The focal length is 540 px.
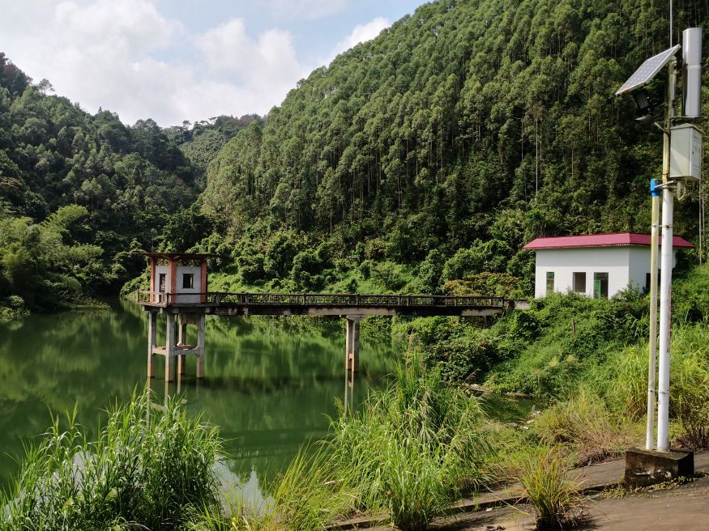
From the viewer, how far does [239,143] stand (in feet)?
221

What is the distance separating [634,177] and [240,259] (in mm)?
31902

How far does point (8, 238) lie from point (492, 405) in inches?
1694

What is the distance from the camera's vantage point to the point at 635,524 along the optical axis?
13.2ft

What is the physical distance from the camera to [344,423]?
6.52 meters

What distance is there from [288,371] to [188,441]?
16629 mm

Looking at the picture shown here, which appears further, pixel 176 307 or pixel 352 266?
pixel 352 266

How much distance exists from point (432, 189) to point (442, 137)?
529 centimetres

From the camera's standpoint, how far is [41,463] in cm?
525

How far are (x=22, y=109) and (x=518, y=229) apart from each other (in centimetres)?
7428

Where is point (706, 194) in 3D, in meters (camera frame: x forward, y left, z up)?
(26.47, -17.03, 3.43)

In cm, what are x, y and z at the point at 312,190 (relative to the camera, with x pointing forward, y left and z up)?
(5226, 410, 728)

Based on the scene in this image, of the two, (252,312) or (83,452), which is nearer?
(83,452)

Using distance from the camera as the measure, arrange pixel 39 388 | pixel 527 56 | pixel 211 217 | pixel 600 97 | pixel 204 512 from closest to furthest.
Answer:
pixel 204 512
pixel 39 388
pixel 600 97
pixel 527 56
pixel 211 217

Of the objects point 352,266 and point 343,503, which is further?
point 352,266

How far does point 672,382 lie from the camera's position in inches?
278

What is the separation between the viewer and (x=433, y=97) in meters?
47.3

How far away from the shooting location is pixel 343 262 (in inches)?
1684

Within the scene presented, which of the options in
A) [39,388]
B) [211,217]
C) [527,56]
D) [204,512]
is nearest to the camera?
[204,512]

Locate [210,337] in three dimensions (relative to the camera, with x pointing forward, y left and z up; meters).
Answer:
(32.08, 8.62, -4.33)

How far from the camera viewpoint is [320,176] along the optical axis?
173ft

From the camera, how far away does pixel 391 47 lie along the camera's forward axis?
203 feet

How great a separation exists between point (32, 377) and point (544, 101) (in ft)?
124
